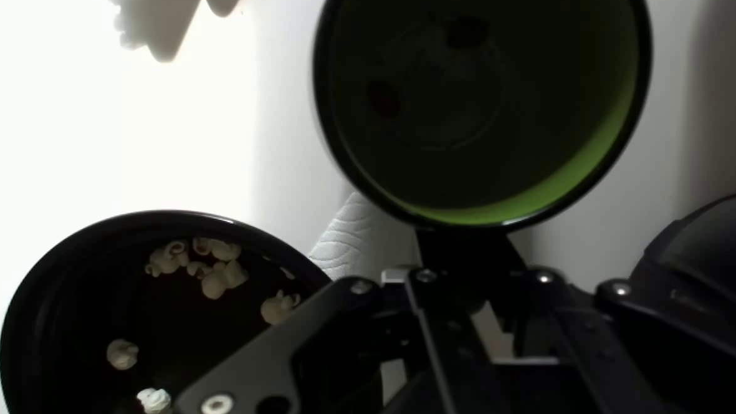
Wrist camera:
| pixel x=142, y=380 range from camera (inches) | 10.7 |
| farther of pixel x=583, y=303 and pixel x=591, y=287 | pixel x=591, y=287 |
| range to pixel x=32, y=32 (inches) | 9.1 |
